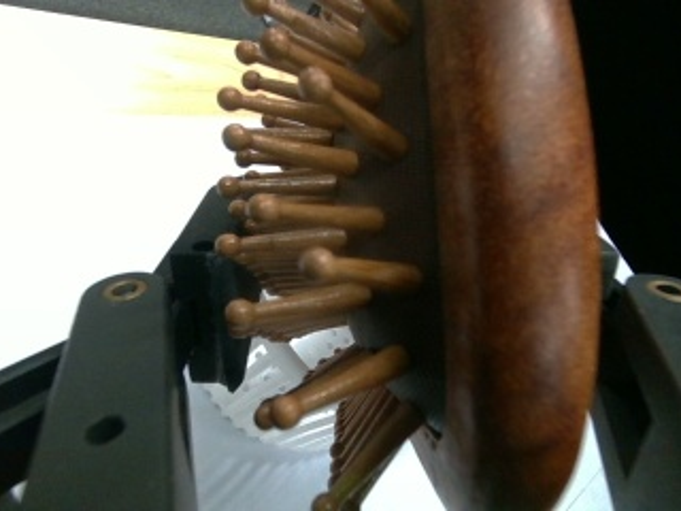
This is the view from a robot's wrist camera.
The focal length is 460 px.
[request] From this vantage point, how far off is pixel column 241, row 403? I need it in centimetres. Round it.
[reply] Roughly 19 cm.
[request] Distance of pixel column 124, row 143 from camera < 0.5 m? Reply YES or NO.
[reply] YES.
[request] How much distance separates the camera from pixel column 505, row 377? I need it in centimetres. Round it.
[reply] Roughly 6 cm.
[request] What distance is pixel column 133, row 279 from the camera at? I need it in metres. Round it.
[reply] Roughly 0.08 m.
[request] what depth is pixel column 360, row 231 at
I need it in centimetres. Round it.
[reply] Roughly 8 cm.
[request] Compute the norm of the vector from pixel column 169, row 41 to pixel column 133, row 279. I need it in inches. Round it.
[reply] Roughly 12 in.
